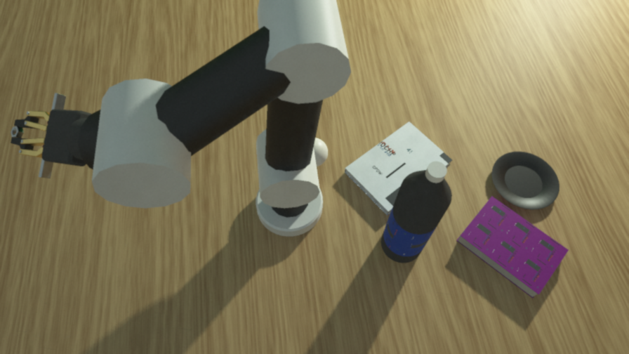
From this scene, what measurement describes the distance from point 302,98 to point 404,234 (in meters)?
0.365

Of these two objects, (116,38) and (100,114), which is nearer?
(100,114)

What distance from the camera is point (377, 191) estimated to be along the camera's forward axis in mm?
1032

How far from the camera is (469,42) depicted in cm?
129.0

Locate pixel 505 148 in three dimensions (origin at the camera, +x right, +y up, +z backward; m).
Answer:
(0.457, 0.068, -1.118)

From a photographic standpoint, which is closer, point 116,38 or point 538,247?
point 538,247

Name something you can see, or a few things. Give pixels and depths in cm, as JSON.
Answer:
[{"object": "book", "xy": [512, 246], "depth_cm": 96.4}, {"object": "bottle", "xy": [416, 213], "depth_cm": 77.2}, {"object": "plate", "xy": [525, 180], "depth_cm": 107.1}]

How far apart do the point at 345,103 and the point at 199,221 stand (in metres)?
0.462

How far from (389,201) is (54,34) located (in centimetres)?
101.7

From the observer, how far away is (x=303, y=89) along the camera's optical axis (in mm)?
603

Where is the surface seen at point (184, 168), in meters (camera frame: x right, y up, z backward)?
(-0.152, 0.009, -0.545)

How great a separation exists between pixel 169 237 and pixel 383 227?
0.460m

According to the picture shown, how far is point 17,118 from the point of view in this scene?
1.139 m

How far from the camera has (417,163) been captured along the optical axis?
42.12 inches

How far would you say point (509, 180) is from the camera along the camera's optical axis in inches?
42.11

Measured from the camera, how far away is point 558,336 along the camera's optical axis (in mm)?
905

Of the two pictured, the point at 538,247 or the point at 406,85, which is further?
the point at 406,85

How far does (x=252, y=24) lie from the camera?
1.311 m
